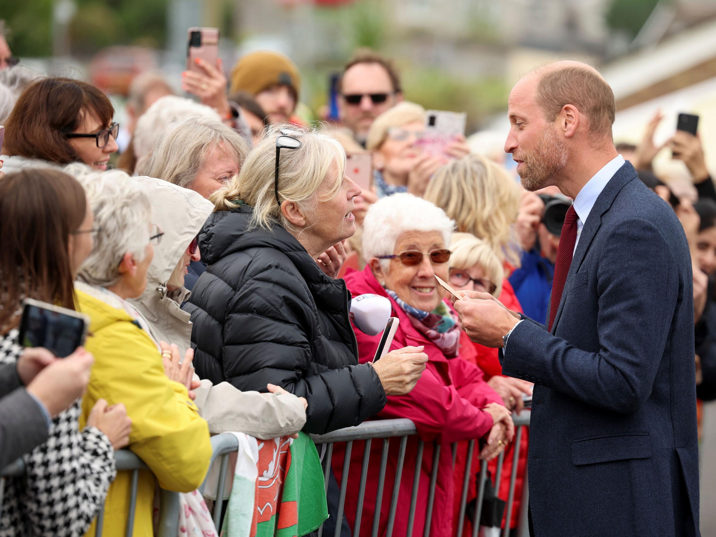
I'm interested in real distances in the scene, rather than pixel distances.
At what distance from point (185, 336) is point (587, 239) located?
4.67ft

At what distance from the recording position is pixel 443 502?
7556 mm

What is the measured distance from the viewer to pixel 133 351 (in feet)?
16.0

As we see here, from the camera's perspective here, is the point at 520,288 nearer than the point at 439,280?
No

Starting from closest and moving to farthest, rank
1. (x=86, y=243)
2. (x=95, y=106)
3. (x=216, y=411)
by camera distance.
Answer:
(x=86, y=243) < (x=216, y=411) < (x=95, y=106)

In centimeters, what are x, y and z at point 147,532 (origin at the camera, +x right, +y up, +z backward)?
(-61, -76, -518)

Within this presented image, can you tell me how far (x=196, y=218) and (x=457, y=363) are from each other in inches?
96.7

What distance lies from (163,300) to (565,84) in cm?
162

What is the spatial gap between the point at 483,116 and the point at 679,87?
123ft

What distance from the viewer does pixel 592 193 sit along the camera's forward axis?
638cm

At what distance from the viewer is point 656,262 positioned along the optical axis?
5.79 metres

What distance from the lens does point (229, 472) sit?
231 inches

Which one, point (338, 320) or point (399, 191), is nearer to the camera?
point (338, 320)

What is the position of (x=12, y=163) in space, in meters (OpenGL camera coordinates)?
(-1.27, 0.39, -6.58)

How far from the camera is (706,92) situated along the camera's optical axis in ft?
99.1

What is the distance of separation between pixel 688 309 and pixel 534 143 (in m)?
0.85

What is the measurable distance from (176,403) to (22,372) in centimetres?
73

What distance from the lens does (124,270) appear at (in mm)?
5084

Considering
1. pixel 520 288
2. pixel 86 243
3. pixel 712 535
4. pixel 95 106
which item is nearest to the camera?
pixel 86 243

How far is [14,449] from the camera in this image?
13.8 feet

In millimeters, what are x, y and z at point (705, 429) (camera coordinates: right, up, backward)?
(4080, -1892, -21030)

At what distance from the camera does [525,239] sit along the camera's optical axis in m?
11.3

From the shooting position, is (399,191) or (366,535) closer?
(366,535)
